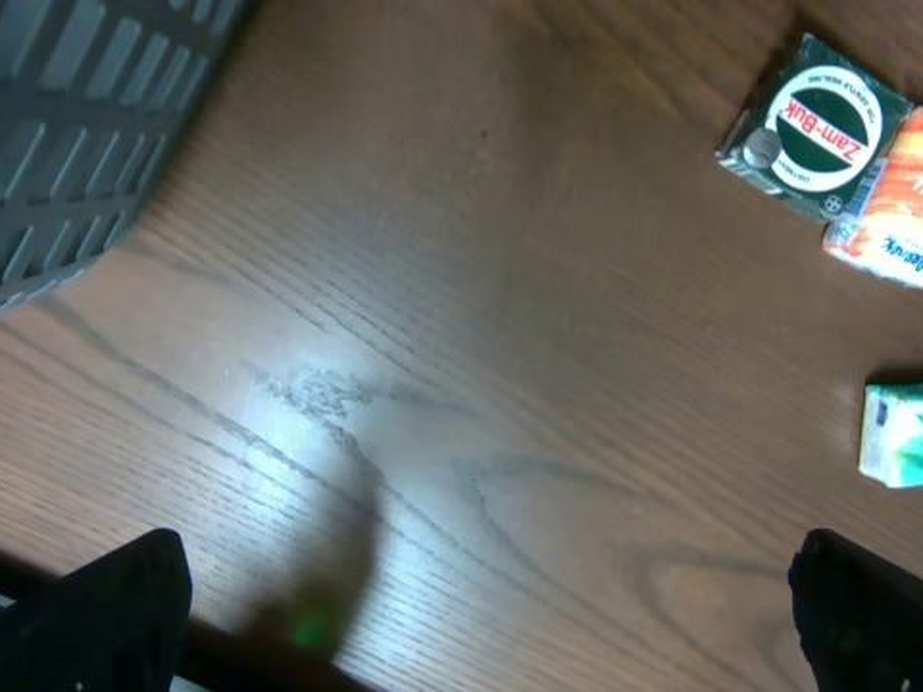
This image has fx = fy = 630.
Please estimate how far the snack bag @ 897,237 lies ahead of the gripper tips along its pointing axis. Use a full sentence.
The along-axis distance from the fingertips to the snack bag @ 897,237 works out to 21.7 centimetres.
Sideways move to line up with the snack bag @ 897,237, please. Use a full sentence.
The off-center distance of the snack bag @ 897,237 from the gripper centerline is 19.6 centimetres to the right.
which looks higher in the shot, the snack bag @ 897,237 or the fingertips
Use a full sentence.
In the shot, the snack bag @ 897,237 appears higher than the fingertips.
